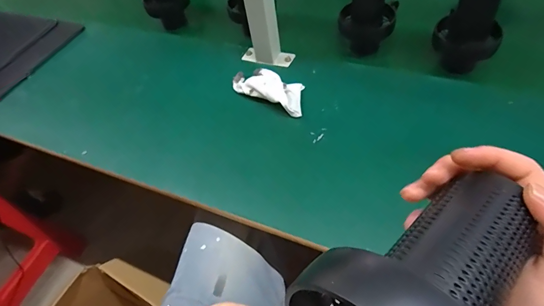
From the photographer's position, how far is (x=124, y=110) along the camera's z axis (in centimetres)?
67.9

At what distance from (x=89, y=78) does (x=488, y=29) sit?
0.719 meters

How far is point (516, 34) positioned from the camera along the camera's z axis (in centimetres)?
57.5

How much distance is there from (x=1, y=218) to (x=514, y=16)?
130.4 centimetres

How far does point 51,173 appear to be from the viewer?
3.585 feet

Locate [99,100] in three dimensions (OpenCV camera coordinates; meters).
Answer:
(-0.339, -0.103, 0.676)

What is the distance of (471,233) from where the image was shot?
16.8cm

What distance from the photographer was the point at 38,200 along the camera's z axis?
112.1 centimetres

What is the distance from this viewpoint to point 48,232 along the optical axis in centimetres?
117.7

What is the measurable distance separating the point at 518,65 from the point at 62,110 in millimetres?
835

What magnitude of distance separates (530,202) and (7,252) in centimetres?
157.5

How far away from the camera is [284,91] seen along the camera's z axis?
563mm

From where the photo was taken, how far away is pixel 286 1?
1.058 m

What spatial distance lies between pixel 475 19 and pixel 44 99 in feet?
2.546

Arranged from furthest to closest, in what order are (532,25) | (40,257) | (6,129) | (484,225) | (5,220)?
(40,257) → (5,220) → (6,129) → (532,25) → (484,225)

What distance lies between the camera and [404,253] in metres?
0.167

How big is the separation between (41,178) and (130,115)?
2.038 ft

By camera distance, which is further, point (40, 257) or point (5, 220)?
point (40, 257)

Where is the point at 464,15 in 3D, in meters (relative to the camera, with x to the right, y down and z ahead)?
(0.286, -0.203, 0.509)

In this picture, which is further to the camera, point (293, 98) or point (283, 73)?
point (283, 73)

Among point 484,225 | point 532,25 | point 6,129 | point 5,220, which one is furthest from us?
point 5,220

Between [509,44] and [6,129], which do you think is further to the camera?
[6,129]

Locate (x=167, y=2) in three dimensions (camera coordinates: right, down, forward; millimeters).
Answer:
(-239, -345, 784)
